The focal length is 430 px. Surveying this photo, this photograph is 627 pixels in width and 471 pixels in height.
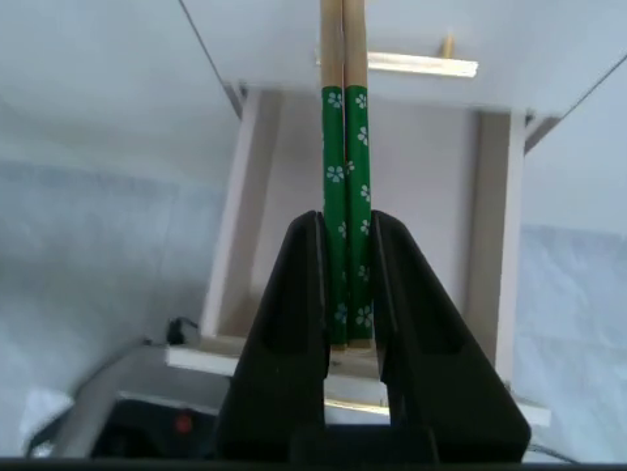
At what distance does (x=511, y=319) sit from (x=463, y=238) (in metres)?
0.18

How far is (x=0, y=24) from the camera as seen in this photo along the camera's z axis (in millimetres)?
463

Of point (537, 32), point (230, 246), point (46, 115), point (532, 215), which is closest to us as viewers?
point (537, 32)

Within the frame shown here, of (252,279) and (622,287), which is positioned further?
(622,287)

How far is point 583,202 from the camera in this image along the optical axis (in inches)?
32.89

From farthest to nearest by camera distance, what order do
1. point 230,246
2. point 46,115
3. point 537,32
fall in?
point 46,115, point 230,246, point 537,32

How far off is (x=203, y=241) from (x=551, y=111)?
796mm

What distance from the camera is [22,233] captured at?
1.12 metres

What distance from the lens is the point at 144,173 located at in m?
0.97

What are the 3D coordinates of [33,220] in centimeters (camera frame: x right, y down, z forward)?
(-73.8, -4.0, 112.0)

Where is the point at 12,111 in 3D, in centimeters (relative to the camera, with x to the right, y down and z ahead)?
(-50.7, -20.8, 71.4)

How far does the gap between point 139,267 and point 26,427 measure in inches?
18.81

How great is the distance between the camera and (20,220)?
1124mm

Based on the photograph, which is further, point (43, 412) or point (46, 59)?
point (43, 412)

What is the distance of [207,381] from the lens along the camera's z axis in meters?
0.81

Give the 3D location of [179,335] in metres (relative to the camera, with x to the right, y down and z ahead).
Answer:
(-0.276, 0.207, 0.882)

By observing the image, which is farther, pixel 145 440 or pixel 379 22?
pixel 145 440

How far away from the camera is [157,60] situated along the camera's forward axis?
49.5 cm

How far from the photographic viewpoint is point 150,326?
1.04 m

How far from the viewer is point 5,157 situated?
994mm

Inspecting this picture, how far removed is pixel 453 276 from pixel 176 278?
26.86 inches

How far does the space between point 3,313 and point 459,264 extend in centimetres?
111.7

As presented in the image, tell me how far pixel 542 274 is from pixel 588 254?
0.12 meters
